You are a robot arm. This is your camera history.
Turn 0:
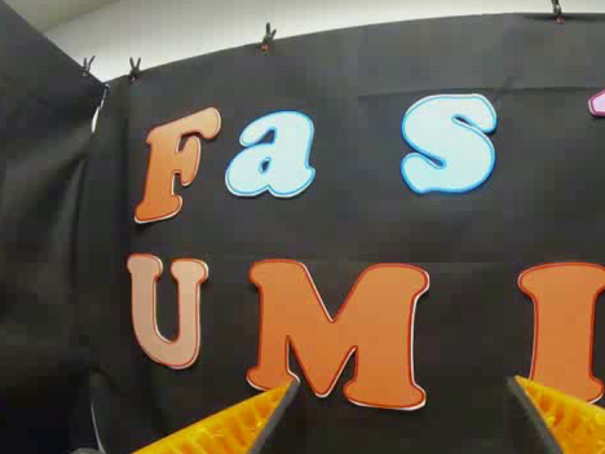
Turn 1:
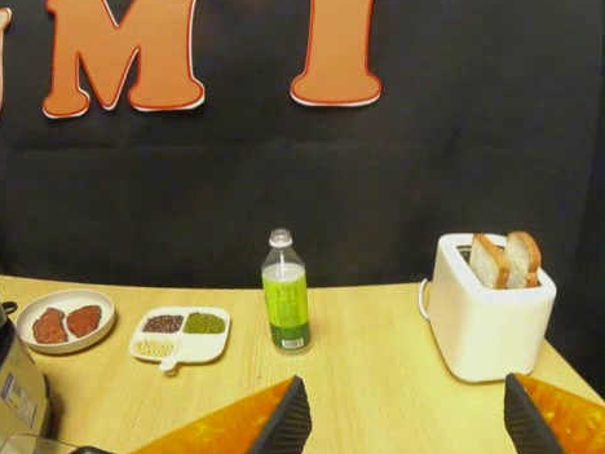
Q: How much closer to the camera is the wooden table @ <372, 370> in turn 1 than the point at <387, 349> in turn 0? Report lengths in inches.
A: 5.6 inches
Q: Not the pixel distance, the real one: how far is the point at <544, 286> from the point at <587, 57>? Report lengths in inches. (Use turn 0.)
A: 21.8 inches
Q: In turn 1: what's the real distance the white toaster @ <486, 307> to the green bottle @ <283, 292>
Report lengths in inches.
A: 10.1 inches
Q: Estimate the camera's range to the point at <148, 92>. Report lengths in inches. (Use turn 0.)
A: 35.1 inches
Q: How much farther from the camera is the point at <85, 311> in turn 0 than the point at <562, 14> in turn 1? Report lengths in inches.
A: 10.2 inches
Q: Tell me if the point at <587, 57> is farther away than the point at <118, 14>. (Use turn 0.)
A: no
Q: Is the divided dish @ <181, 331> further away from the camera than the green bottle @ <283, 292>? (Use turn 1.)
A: yes
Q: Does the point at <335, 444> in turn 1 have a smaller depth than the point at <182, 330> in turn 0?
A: yes
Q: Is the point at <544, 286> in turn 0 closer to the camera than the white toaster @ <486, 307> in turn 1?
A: no
